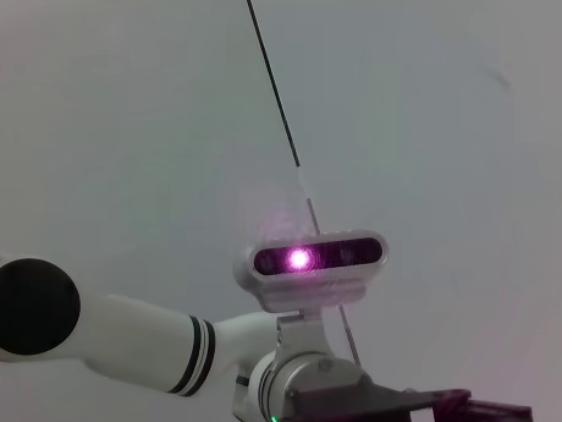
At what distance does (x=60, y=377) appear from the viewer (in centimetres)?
75.1

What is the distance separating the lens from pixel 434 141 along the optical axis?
767 mm

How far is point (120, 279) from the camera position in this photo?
75.4 cm

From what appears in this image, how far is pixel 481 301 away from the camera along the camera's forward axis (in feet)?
2.488

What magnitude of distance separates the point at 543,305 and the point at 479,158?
0.530 ft

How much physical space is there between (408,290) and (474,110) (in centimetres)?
19.8

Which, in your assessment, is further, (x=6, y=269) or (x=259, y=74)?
(x=259, y=74)

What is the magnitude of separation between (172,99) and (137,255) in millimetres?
164

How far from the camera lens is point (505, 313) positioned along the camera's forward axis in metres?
0.758

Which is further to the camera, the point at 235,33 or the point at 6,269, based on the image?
the point at 235,33

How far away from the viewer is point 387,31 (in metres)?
0.770

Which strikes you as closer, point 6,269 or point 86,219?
point 6,269

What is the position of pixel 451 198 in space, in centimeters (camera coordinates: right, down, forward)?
(17.5, -1.3, 76.4)

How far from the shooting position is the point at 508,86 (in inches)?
30.30

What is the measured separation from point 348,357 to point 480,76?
320 millimetres

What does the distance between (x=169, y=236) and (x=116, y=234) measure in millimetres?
54

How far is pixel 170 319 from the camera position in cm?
50.5

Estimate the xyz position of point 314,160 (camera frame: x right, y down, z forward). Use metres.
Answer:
(0.035, -0.052, 0.763)

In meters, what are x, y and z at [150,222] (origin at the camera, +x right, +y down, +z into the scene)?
(-0.134, 0.011, 0.758)

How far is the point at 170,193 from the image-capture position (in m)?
0.760
